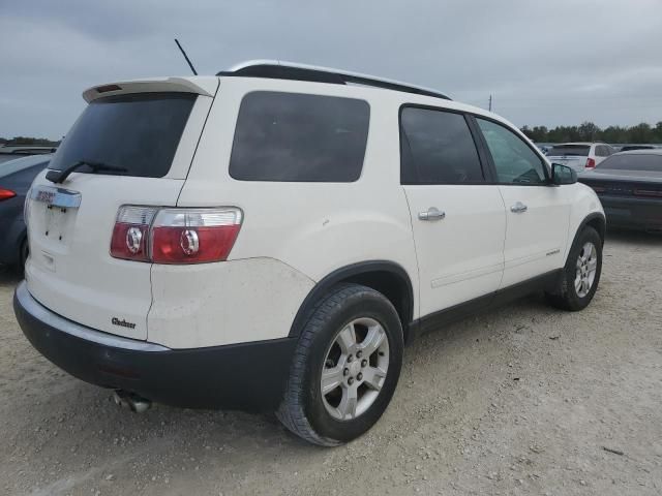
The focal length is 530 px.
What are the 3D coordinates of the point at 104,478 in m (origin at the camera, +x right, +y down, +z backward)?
(-1.07, 1.09, -2.52)

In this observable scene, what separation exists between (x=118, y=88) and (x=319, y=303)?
56.3 inches

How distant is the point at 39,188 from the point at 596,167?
352 inches

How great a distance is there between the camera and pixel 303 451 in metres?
2.73

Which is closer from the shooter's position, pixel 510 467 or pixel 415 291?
pixel 510 467

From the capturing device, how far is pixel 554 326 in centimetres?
445

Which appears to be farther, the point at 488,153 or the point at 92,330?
the point at 488,153

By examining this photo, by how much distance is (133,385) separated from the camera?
2189 mm

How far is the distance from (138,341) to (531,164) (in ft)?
10.6

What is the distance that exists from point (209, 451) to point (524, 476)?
60.9 inches

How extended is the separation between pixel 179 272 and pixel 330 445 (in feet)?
4.04

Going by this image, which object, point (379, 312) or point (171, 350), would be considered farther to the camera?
point (379, 312)

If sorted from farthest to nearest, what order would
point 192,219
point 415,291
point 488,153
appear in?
point 488,153 → point 415,291 → point 192,219

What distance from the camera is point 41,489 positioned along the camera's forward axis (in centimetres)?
245

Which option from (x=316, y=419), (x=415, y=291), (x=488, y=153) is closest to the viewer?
(x=316, y=419)

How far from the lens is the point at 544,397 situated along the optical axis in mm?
3225

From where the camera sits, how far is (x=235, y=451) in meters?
2.74

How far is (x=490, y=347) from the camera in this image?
4000mm

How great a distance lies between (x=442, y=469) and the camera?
2553mm

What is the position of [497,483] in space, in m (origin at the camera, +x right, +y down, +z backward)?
(0.76, 1.08, -2.45)

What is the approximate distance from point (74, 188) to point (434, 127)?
2065 millimetres

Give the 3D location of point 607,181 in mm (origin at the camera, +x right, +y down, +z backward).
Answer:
(4203, -1013, -8117)

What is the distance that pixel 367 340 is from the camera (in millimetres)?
2742
